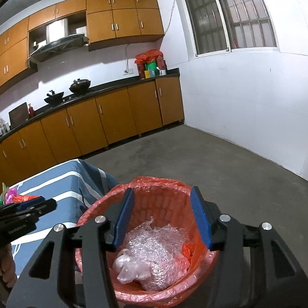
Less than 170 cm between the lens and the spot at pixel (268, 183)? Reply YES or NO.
YES
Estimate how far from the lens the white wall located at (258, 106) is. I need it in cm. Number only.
97.4
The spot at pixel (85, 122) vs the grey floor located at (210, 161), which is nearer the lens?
grey floor located at (210, 161)
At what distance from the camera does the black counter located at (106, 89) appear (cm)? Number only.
157.1
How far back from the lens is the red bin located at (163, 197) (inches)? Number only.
13.9
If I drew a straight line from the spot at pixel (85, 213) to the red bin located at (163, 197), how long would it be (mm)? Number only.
195
